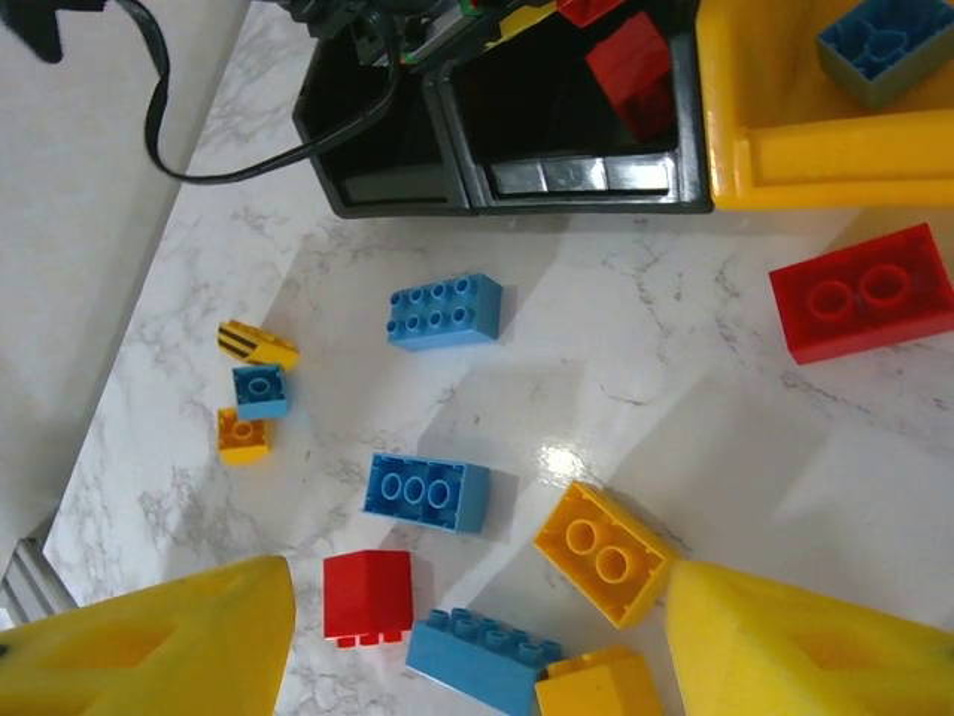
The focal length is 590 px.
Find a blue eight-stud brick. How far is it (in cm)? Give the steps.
Pixel: (443, 311)
Edge pixels: (387, 318), (501, 305)
Size in the image = √((501 − 387)² + (318 − 305)²) = 115 px
Physical size ≈ 6.5 cm
Depth = focal length × physical size / size in the image = 590 × 6.5 / 115 = 33.3 cm
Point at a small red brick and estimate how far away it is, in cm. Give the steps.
Pixel: (368, 594)
Edge pixels: (368, 551), (368, 645)
Size in the image = 645 − 551 = 94 px
Physical size ≈ 4.2 cm
Depth = focal length × physical size / size in the image = 590 × 4.2 / 94 = 26.4 cm
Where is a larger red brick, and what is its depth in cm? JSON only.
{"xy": [865, 294], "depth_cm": 19.2}
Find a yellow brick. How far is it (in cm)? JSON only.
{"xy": [604, 552], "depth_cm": 22.3}
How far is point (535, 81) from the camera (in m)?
0.306
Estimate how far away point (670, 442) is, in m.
0.240
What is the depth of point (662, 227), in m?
0.268
